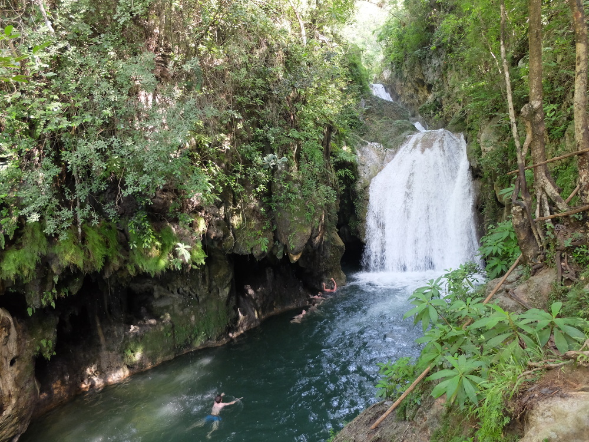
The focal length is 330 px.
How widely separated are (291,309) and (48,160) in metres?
7.61

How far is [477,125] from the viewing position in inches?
378

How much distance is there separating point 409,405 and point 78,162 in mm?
6221

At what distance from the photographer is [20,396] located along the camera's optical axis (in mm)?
5598

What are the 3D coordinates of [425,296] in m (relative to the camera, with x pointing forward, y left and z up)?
(3.21, -1.28, -0.74)

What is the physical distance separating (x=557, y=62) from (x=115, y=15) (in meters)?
7.74

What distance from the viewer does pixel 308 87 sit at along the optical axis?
9078 millimetres

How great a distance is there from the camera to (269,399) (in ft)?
21.5

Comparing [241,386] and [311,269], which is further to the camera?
[311,269]

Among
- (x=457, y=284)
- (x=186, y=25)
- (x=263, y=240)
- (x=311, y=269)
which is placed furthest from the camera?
(x=311, y=269)

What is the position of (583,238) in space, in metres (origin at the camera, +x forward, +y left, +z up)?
(3.58, -3.16, -0.19)

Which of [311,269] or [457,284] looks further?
[311,269]

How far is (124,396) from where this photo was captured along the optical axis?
22.1 feet

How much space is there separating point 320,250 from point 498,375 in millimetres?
9087

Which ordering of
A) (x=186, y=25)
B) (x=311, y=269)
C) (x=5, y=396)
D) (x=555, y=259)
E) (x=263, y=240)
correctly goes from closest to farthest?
(x=555, y=259)
(x=5, y=396)
(x=186, y=25)
(x=263, y=240)
(x=311, y=269)

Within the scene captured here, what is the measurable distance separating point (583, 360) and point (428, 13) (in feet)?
64.0

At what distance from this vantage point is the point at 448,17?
1214 cm

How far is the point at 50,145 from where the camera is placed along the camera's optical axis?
19.3ft

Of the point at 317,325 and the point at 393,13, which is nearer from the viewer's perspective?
the point at 317,325

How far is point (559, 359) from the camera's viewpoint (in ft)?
7.83

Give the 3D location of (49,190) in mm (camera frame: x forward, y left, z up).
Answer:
(5742, 4292, 542)

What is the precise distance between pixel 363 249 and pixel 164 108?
33.7ft

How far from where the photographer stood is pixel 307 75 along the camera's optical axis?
8.82 metres
